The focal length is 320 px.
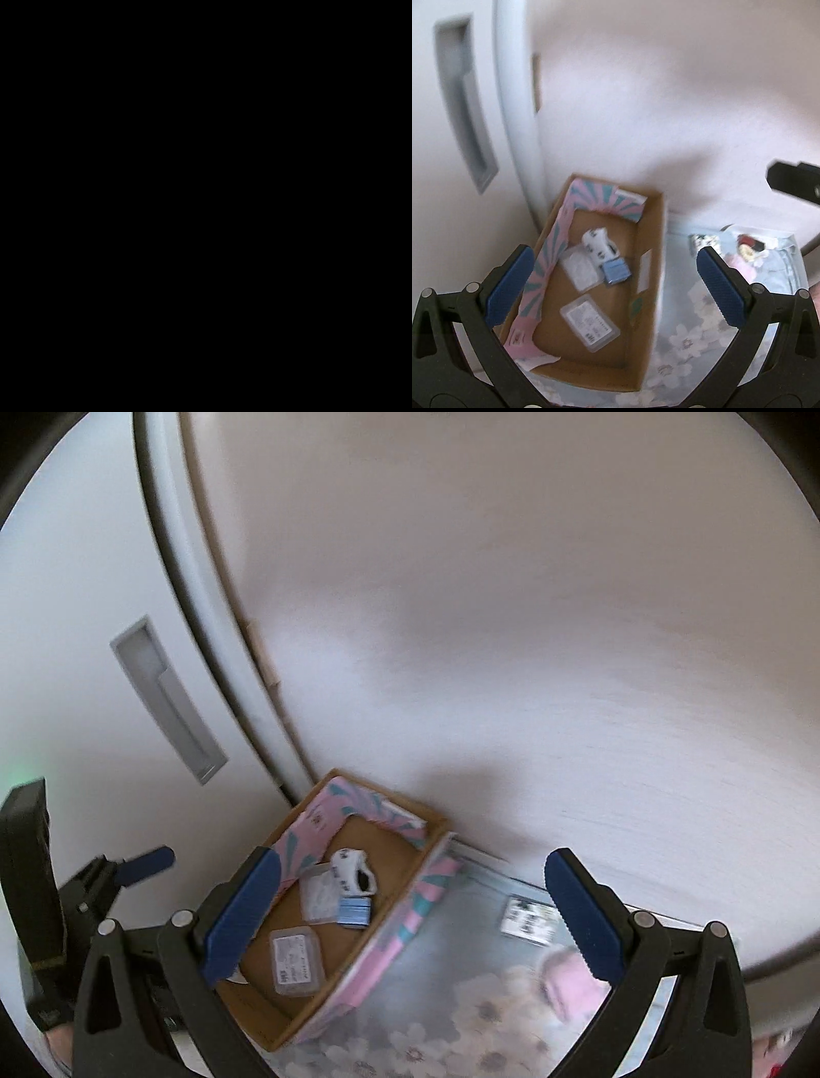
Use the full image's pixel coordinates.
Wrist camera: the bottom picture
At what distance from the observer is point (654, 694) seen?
0.129 m

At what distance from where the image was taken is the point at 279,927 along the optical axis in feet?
1.162

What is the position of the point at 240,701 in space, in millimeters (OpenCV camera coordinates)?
(-215, -73, 354)

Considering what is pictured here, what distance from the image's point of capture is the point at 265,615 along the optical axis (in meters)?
0.260

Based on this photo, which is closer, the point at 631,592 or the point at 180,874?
the point at 631,592

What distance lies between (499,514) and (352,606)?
0.124 m

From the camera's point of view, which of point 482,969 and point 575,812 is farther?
point 482,969

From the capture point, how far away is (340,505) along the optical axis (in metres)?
0.145

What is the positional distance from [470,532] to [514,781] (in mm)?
180

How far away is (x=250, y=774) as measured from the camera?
41.2 centimetres

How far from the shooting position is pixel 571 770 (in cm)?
19.8

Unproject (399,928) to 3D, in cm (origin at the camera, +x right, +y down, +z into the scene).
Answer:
(-1.3, 19.0, 32.0)

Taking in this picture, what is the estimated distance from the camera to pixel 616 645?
5.00 inches

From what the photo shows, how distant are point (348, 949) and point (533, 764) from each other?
302mm

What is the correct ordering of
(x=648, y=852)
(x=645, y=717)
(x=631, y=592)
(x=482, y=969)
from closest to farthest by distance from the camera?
(x=631, y=592)
(x=645, y=717)
(x=648, y=852)
(x=482, y=969)

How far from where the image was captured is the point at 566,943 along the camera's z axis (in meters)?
0.290

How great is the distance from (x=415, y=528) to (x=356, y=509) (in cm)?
4.3

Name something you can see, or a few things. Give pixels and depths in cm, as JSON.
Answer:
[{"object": "black-and-white printed card", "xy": [528, 917], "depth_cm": 31.6}, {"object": "grey floral cloth", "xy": [461, 1016], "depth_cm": 25.6}]
